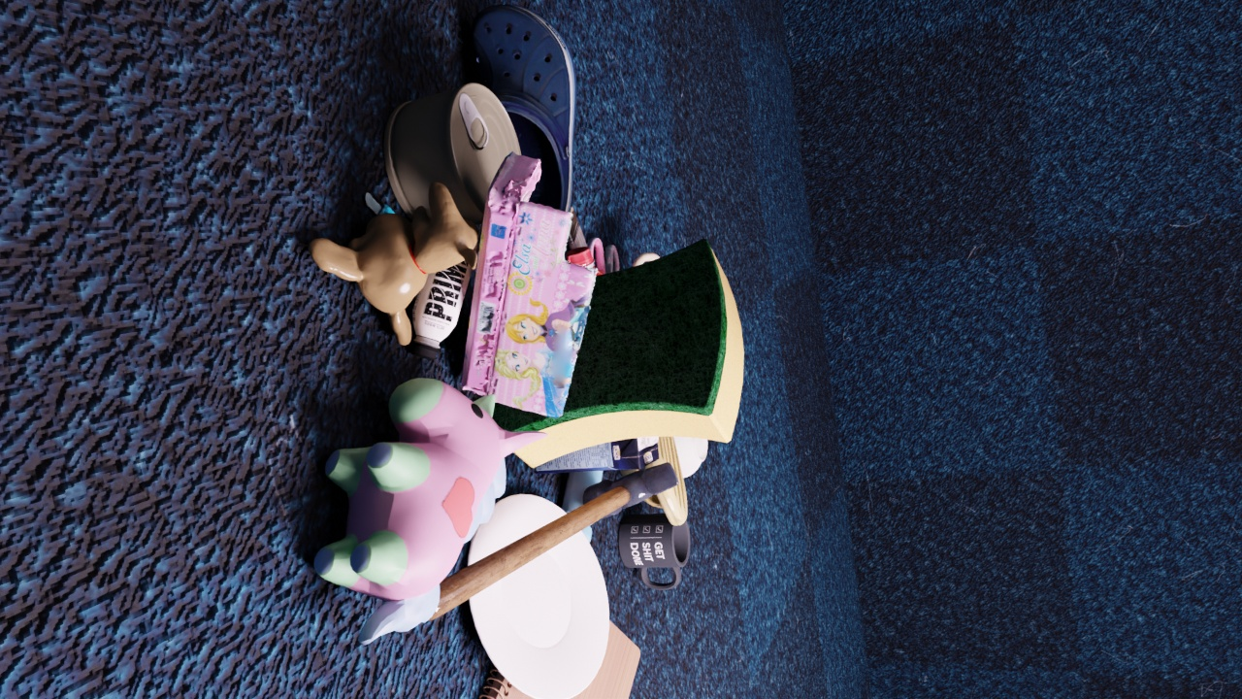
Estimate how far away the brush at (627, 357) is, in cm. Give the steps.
Opposite edges: (496, 409), (739, 409)
Actual size across the view ~ 25.0 cm
Size in pixels = 739 - 496 = 243 px
Focal length ~ 890 px
Distance from the camera = focal length * actual size / size in pixels = 890 * 25.0 / 243 = 91.6 cm
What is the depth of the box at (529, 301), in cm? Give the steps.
Opposite edges: (539, 163), (496, 400)
Actual size across the view ~ 22.1 cm
Size in pixels = sqrt((539 - 496)**2 + (400 - 163)**2) = 241 px
Distance from the camera = focal length * actual size / size in pixels = 890 * 22.1 / 241 = 81.6 cm
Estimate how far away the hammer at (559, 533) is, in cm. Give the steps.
Opposite edges: (439, 596), (671, 465)
Actual size across the view ~ 26.2 cm
Size in pixels = sqrt((671 - 439)**2 + (596 - 465)**2) = 266 px
Distance from the camera = focal length * actual size / size in pixels = 890 * 26.2 / 266 = 87.7 cm
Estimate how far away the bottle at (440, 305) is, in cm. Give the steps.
Opposite edges: (460, 263), (432, 359)
Actual size across the view ~ 9.0 cm
Size in pixels = sqrt((460 - 432)**2 + (359 - 263)**2) = 100 px
Distance from the camera = focal length * actual size / size in pixels = 890 * 9.0 / 100 = 80.1 cm
